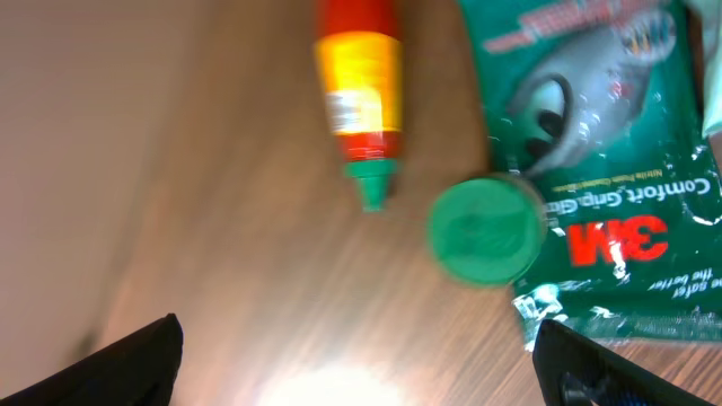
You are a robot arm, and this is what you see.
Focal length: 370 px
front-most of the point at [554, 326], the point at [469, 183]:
point at [554, 326]
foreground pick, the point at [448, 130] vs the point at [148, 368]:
point at [148, 368]
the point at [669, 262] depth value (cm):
25
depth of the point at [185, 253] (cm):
42
